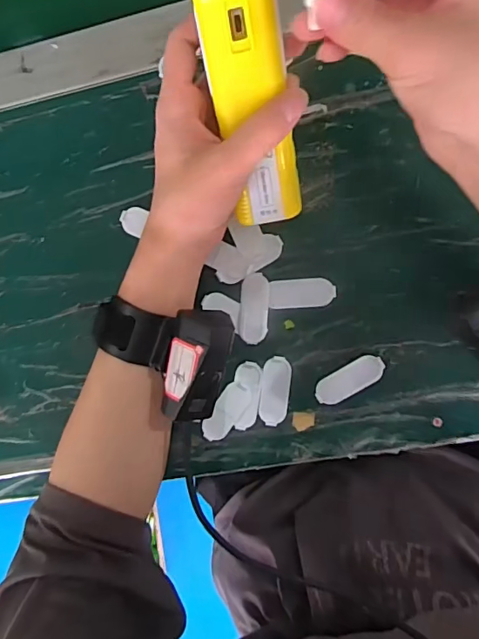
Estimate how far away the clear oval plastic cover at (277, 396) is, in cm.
35.4
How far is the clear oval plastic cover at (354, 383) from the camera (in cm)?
34.7
